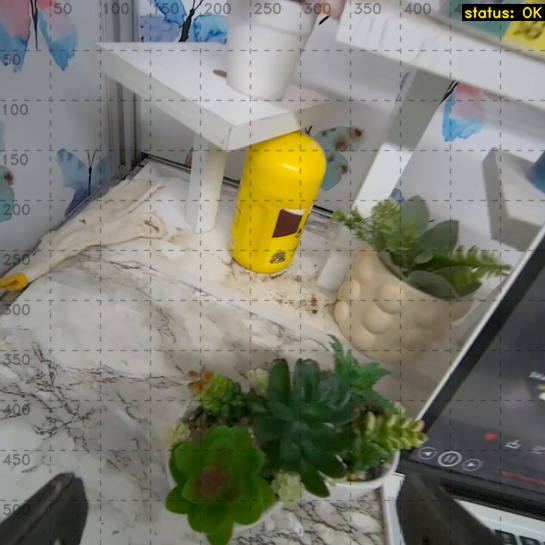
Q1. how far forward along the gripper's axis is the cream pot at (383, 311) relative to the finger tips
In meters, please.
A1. About 0.179 meters

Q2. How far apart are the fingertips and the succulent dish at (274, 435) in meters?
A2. About 0.100 meters

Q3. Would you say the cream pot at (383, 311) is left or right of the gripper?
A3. Right

